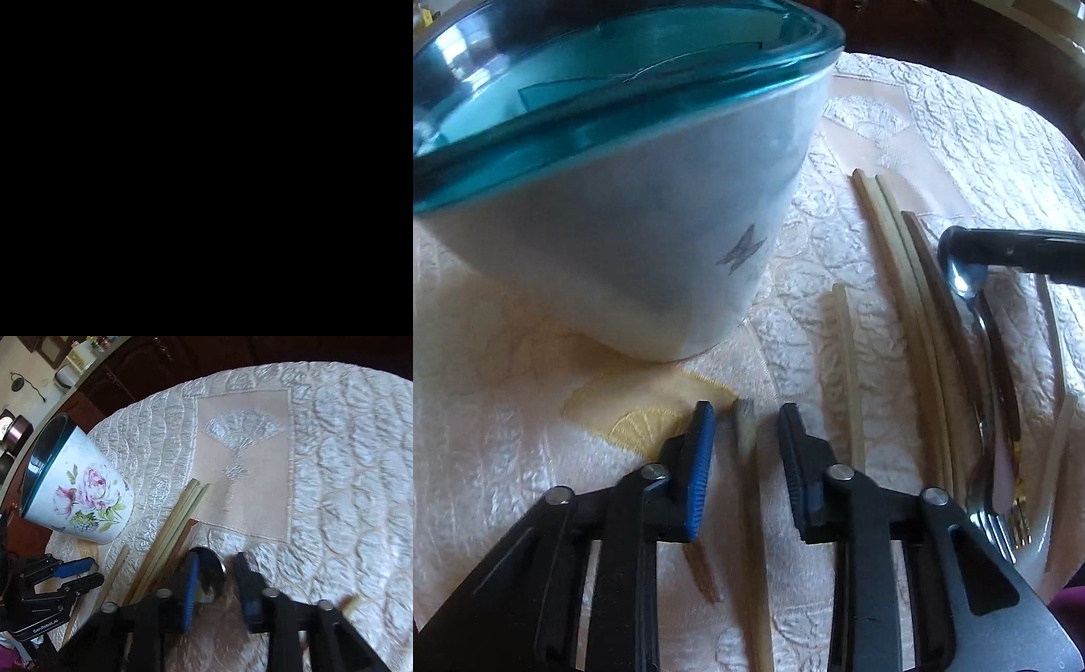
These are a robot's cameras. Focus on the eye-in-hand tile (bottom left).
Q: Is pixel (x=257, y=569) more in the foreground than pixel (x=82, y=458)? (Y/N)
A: Y
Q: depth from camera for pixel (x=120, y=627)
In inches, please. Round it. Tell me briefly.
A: About 2 inches from the camera.
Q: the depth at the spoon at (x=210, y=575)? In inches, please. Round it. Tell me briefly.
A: Roughly 4 inches.
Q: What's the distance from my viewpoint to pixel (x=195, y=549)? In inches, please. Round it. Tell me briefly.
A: It's about 5 inches away.
